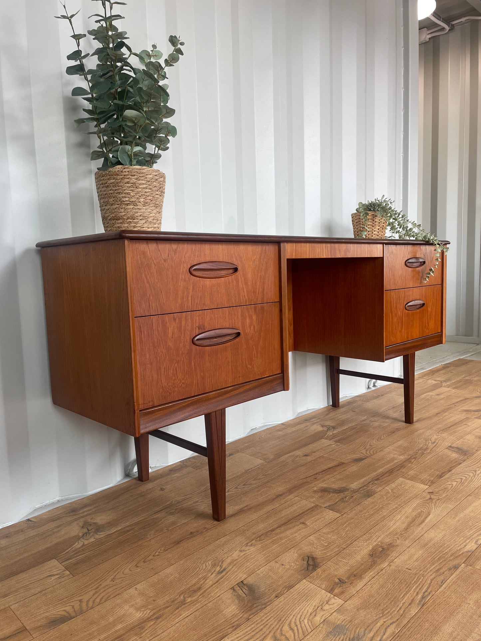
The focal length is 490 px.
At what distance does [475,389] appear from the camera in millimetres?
2477

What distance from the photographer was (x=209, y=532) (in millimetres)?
1206

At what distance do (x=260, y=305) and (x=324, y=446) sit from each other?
726 millimetres

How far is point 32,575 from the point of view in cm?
106

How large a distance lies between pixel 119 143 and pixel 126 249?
457mm

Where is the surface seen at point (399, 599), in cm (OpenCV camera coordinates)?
(31, 53, 94)

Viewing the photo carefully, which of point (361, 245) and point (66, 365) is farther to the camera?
point (361, 245)

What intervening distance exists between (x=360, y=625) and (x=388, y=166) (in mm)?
2141

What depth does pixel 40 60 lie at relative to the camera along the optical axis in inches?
50.0

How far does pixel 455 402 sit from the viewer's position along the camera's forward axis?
2.24m

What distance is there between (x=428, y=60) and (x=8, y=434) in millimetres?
4061

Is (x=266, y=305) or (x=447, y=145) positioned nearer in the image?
(x=266, y=305)

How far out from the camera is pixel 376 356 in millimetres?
1711

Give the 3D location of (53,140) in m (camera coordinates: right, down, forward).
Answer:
(-0.50, -0.48, 1.31)

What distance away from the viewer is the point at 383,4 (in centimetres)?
237

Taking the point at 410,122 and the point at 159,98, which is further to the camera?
the point at 410,122

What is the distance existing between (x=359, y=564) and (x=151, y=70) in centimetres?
125

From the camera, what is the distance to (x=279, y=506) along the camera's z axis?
4.34ft

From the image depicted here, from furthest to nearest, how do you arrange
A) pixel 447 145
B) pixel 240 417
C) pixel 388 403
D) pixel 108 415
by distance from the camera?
pixel 447 145 > pixel 388 403 > pixel 240 417 > pixel 108 415

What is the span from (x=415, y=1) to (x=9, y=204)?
2367mm

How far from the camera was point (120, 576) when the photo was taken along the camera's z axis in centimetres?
104

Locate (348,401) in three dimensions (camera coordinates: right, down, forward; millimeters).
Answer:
(510, 382, 2307)

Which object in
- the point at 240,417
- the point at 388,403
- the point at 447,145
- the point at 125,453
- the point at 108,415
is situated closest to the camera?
the point at 108,415
